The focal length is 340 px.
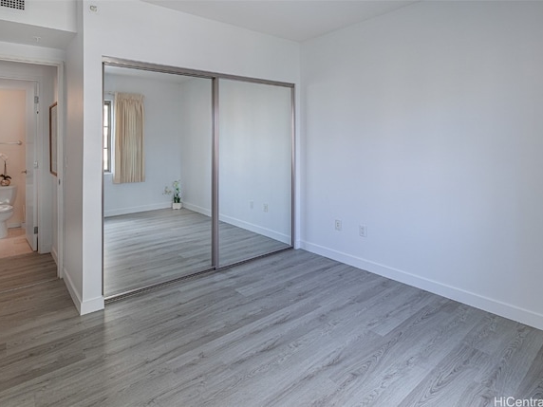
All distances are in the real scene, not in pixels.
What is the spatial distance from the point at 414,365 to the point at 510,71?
228 centimetres

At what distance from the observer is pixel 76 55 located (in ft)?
9.39

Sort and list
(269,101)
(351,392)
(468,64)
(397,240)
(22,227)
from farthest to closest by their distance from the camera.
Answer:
(22,227)
(269,101)
(397,240)
(468,64)
(351,392)

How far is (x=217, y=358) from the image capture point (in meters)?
2.21

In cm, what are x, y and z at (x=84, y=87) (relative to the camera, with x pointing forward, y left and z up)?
(267, 147, 91)

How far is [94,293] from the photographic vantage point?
282 cm

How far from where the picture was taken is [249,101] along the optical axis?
13.1ft

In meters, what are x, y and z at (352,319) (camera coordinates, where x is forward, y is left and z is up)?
(2.72, -0.65, -0.92)

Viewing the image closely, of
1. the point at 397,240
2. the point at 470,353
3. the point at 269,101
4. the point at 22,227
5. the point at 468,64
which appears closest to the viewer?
the point at 470,353

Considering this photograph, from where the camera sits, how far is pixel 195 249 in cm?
389

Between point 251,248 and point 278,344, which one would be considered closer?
point 278,344

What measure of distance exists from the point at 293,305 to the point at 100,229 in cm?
176

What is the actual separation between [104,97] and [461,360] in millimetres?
3355

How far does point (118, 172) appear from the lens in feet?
10.8

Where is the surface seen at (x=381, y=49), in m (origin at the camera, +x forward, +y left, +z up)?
(3.45, -1.10, 1.55)

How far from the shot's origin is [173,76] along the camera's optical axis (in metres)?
3.39

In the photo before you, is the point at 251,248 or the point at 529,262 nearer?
the point at 529,262

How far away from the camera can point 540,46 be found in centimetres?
246

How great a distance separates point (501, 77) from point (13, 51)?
164 inches

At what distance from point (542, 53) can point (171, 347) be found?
3335mm

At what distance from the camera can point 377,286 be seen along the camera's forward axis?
132 inches

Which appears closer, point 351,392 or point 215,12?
point 351,392

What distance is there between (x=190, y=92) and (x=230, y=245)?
5.78ft
